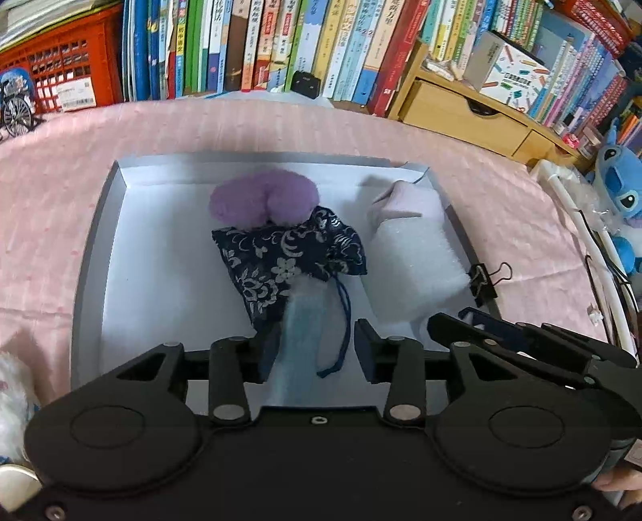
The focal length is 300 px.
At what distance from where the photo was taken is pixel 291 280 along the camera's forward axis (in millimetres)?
179

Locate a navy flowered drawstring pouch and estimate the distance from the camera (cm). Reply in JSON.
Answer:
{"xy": [280, 260], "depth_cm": 18.6}

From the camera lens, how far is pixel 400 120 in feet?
1.263

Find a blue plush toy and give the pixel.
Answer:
(618, 188)

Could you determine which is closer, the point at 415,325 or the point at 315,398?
the point at 315,398

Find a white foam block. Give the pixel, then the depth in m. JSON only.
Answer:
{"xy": [417, 256], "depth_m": 0.179}

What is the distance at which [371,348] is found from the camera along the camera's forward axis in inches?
4.18

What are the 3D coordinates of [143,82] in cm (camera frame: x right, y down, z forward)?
(-22.2, -22.2, 27.8)

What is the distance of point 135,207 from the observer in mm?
211

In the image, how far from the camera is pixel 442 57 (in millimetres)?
346

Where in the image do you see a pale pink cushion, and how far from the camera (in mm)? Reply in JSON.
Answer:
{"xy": [401, 200], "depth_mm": 213}

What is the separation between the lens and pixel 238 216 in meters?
0.194

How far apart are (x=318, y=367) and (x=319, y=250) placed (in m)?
0.076

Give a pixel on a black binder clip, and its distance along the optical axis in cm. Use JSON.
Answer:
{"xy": [483, 278], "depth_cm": 22.3}

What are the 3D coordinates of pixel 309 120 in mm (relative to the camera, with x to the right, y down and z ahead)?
(-14, -168, 333)

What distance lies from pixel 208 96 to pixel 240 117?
7.7cm

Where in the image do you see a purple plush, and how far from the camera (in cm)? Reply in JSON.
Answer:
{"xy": [260, 198], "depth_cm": 19.9}

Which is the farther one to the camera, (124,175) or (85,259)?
(124,175)

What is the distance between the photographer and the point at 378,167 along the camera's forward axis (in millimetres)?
272

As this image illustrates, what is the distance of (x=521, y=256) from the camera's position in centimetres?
30.4

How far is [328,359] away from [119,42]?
400 millimetres

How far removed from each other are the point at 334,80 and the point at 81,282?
1.255 feet

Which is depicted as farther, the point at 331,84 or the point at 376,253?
the point at 331,84
